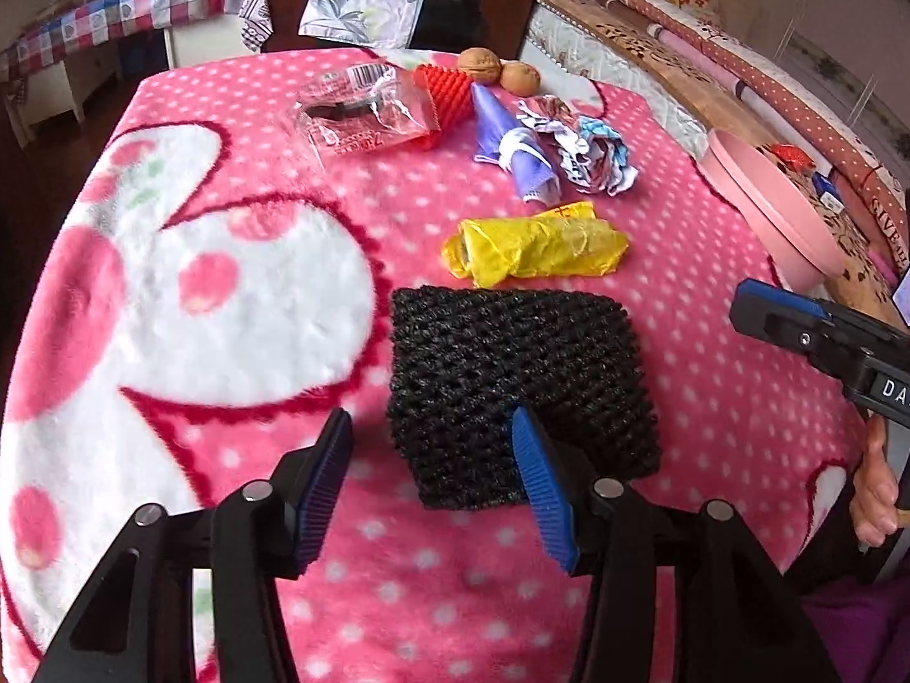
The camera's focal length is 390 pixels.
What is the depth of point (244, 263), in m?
0.16
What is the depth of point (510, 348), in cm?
13.4
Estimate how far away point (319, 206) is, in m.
0.18
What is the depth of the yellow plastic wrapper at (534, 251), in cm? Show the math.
Real size ≈ 2.7 cm
Edge pixels: (531, 217), (537, 276)
Apparent size = √((537 - 531)² + (276 - 217)²) = 59 px
Distance = focal length · real size / apparent size = 390 · 2.7 / 59 = 17.8 cm
